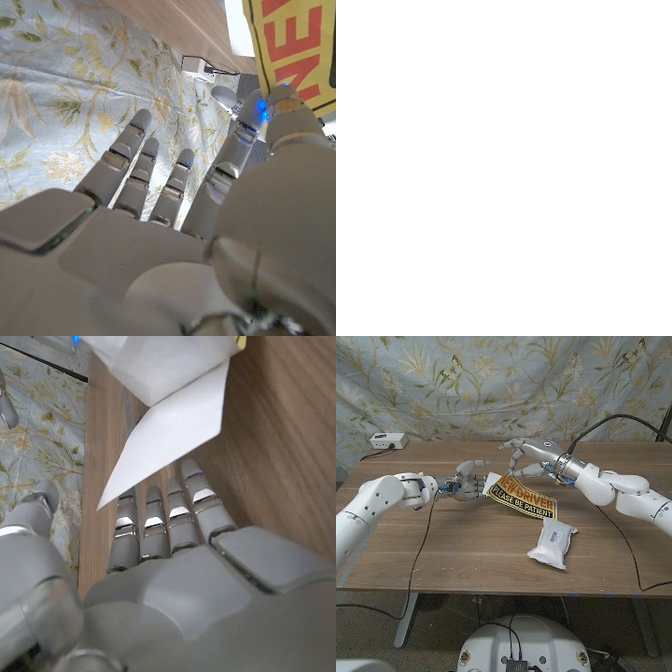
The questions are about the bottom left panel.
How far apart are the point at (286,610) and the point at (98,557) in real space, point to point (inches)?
Approx. 15.0 inches.
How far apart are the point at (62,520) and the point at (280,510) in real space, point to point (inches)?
Approx. 18.1 inches.
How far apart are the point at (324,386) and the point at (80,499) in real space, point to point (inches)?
Approx. 20.3 inches.
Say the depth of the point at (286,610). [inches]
Approx. 2.2 inches.
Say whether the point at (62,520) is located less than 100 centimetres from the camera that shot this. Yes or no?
Yes.
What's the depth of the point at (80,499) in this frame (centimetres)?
Approx. 54.5 centimetres.
